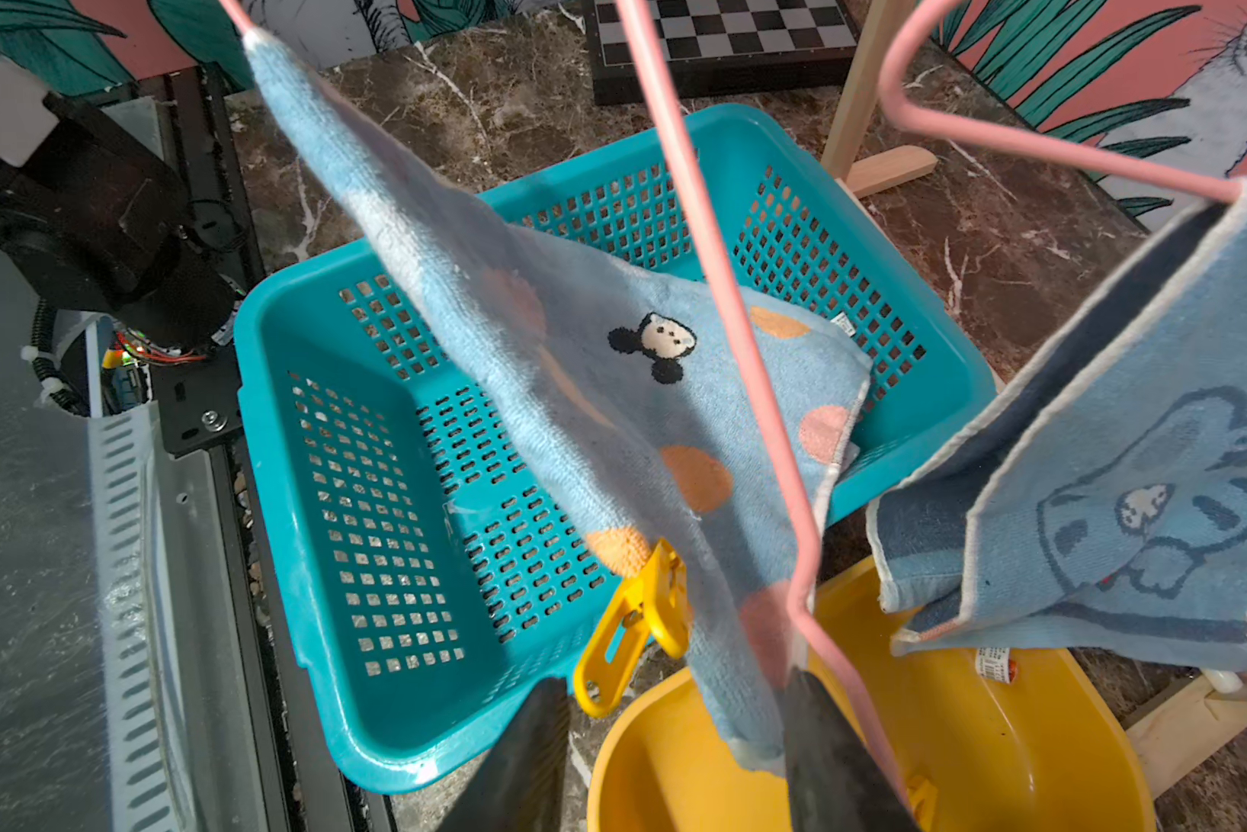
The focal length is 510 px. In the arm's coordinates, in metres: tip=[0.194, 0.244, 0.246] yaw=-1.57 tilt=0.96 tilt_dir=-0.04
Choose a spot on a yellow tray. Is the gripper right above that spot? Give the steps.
Yellow tray: pixel (1053, 769)
Going straight down, the gripper lands at: (650, 705)
Gap right in the picture ≈ 0.217 m
Gap up in the picture ≈ -0.027 m
Picture right, in the arm's axes = (cos(yaw), sin(yaw)) = (cos(-1.57), sin(-1.57)) = (0.001, -1.000)
Picture up, in the arm's axes = (-sin(yaw), cos(yaw)) = (1.000, 0.001)
Move = gap right × picture right + gap up × picture up = 0.217 × (0.001, -1.000) + (-0.027) × (1.000, 0.001) = (-0.027, -0.217) m
New position = tip + move = (0.194, 0.244) + (-0.027, -0.217) = (0.167, 0.027) m
Length of the move = √((-0.027)² + (-0.217)²) = 0.219 m
Lined up (within 0.02 m)? 0.219 ≥ 0.02, so no
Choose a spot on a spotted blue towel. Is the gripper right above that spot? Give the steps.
Spotted blue towel: pixel (617, 380)
Going straight down, the gripper lands at: (650, 705)
Gap right in the picture ≈ -0.022 m
Gap up in the picture ≈ 0.139 m
Picture right, in the arm's axes = (cos(yaw), sin(yaw)) = (cos(-1.57), sin(-1.57)) = (0.001, -1.000)
Picture up, in the arm's axes = (-sin(yaw), cos(yaw)) = (1.000, 0.001)
Move = gap right × picture right + gap up × picture up = -0.022 × (0.001, -1.000) + 0.139 × (1.000, 0.001) = (0.139, 0.022) m
New position = tip + move = (0.194, 0.244) + (0.139, 0.022) = (0.333, 0.266) m
Length of the move = √(0.139² + 0.022²) = 0.141 m
Lined up (within 0.02 m)? 0.141 ≥ 0.02, so no
